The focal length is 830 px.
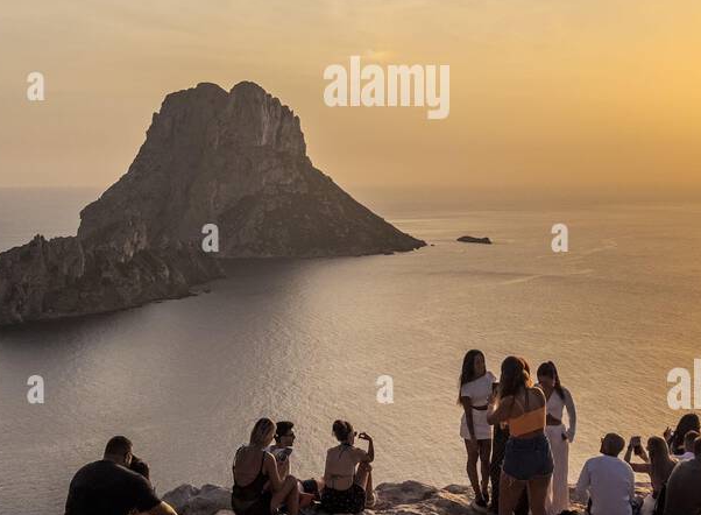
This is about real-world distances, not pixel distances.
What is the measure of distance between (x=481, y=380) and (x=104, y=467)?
23.4 ft

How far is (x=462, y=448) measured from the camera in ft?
207

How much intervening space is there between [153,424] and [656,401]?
4097 centimetres

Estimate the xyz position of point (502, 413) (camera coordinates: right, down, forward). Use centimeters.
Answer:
(214, 213, 1199)

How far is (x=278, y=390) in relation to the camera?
8168 centimetres

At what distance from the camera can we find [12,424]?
238ft

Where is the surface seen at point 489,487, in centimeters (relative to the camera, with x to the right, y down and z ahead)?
(271, 434, 1670)

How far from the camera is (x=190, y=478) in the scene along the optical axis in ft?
185

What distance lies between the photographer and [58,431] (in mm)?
70348

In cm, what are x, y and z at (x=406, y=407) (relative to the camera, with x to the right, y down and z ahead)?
(483, 1217, 7175)

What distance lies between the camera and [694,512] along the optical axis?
14.4 metres

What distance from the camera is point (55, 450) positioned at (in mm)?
65112

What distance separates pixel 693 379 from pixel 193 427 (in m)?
43.9

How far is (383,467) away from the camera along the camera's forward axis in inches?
2204

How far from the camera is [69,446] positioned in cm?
6602

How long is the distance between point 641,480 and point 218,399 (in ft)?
184
